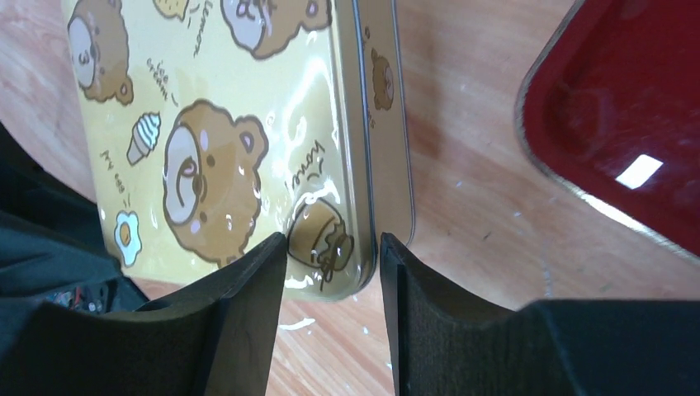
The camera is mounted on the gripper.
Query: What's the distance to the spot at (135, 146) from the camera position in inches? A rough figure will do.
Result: 8in
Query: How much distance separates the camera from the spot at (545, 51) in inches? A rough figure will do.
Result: 6in
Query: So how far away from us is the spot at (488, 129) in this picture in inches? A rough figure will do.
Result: 6in
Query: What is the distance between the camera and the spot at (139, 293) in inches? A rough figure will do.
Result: 14in
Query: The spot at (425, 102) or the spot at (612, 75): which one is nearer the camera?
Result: the spot at (612, 75)
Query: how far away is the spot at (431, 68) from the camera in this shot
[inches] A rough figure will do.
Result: 7in
